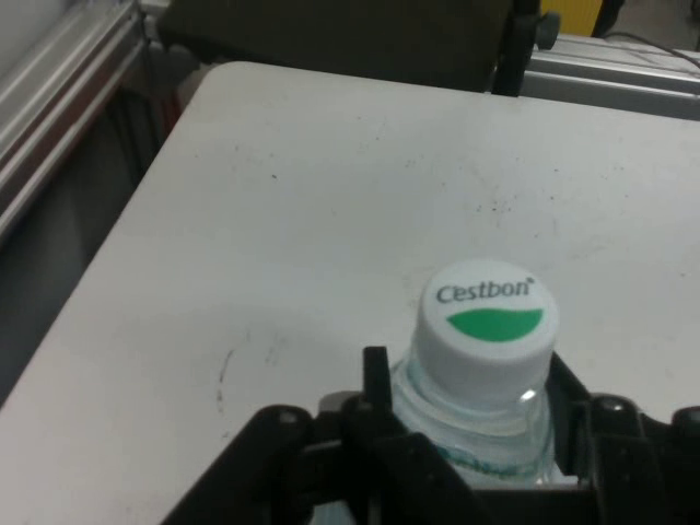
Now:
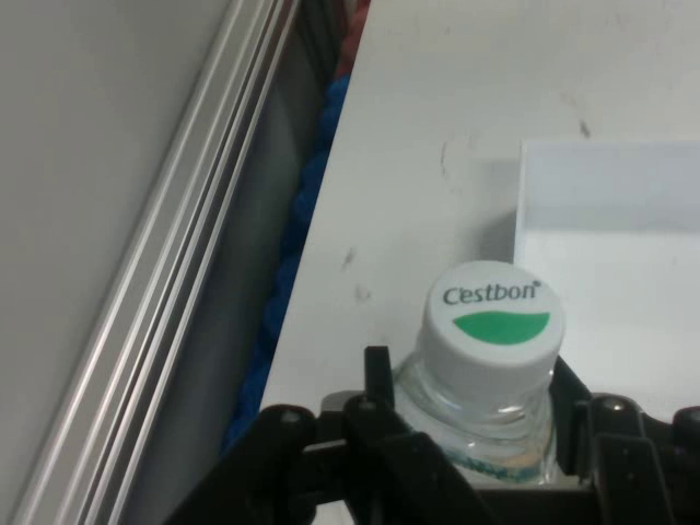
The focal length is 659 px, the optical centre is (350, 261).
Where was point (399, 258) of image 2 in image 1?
out of view
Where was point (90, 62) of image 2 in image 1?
out of view
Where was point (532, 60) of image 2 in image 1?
[378, 247]
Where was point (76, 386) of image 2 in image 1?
out of view
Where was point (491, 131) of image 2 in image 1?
[305, 344]
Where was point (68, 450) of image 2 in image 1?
out of view
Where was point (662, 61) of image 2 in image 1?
[547, 283]
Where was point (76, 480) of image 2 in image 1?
out of view
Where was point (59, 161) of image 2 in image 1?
out of view
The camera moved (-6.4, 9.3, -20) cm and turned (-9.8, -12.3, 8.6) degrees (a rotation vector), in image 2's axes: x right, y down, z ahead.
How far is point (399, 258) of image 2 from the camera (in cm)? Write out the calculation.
Same point in image 1: out of view, so can't triangulate
Depth by eye ≈ 52.7 cm
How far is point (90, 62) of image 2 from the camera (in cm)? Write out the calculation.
Same point in image 1: out of view, so can't triangulate
Depth by eye ≈ 60.2 cm
